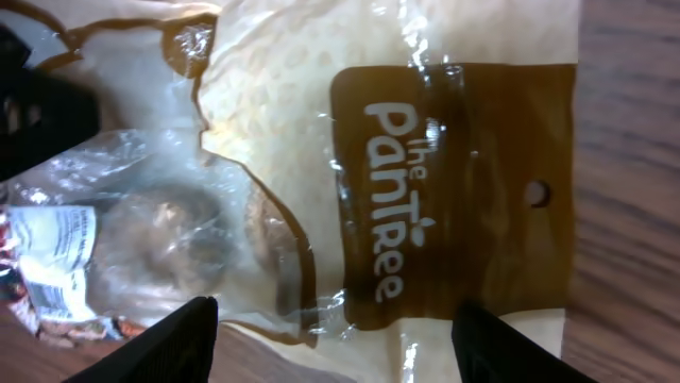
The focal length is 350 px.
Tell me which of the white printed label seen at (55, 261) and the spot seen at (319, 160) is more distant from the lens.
The white printed label
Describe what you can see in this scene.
A shiny tan and brown plastic pouch with a clear window lies on a dark wooden surface. Its printed text reads "the PanTree", and there is a small hole in the brown panel. Black gripper parts show at the left and bottom edges, and a white printed label and something multicoloured are at the left.
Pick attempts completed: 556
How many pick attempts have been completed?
556 pick attempts have been completed.
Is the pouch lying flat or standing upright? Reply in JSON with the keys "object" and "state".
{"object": "pouch", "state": "lying flat"}
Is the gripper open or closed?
The gripper is open.
